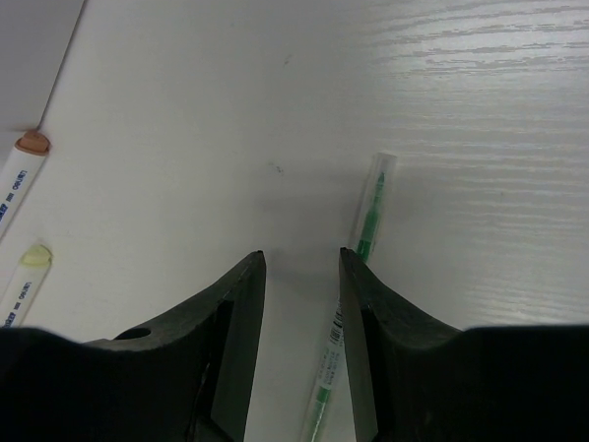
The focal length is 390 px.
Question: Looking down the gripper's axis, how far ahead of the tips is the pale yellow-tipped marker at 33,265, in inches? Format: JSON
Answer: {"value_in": 0.9}

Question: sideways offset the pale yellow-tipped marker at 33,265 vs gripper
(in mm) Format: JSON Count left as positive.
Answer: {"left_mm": 137}

